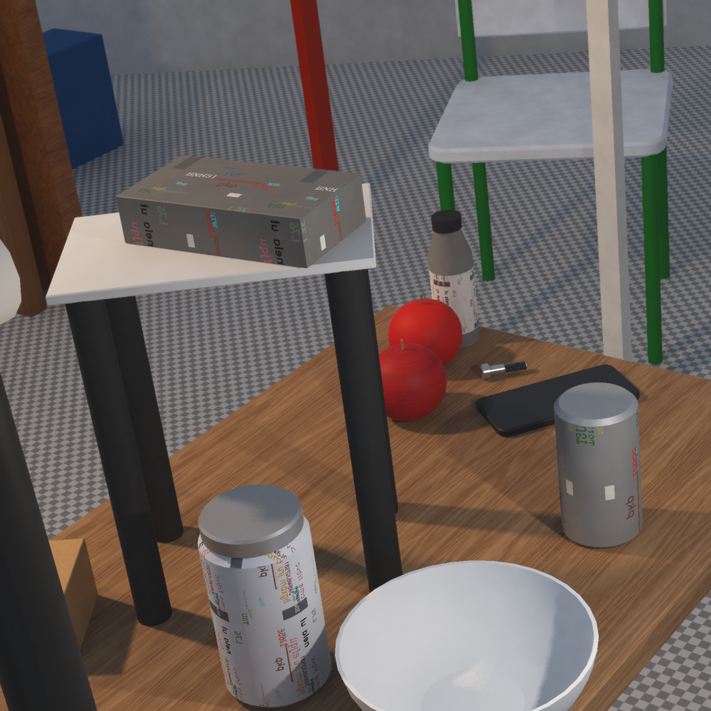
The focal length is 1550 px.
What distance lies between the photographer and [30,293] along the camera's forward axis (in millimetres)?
3515

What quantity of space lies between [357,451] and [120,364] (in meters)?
0.224

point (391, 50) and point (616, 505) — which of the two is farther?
point (391, 50)

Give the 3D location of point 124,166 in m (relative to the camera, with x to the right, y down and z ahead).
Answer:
(-0.651, -0.533, 4.358)

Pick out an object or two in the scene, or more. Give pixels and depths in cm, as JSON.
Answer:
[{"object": "can", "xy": [599, 464], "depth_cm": 121.5}, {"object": "bolt", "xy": [501, 368], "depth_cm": 152.0}]

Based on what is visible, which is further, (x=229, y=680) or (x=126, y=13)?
(x=126, y=13)

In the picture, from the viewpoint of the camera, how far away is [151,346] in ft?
10.940

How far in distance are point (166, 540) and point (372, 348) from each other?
0.315 meters

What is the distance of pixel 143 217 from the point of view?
114.5 centimetres

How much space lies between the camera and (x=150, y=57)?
16.704 ft

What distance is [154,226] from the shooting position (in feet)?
3.751

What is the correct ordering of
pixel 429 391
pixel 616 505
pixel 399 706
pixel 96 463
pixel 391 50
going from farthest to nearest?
pixel 391 50 > pixel 96 463 > pixel 429 391 > pixel 616 505 > pixel 399 706

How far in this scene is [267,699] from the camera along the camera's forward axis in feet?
3.679

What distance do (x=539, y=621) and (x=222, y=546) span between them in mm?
245

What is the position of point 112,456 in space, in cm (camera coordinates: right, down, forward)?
(-18.2, 7.6, 116.2)

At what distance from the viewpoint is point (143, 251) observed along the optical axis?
115.0 cm

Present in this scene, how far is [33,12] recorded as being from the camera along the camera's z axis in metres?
3.309

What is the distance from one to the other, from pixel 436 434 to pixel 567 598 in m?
0.354
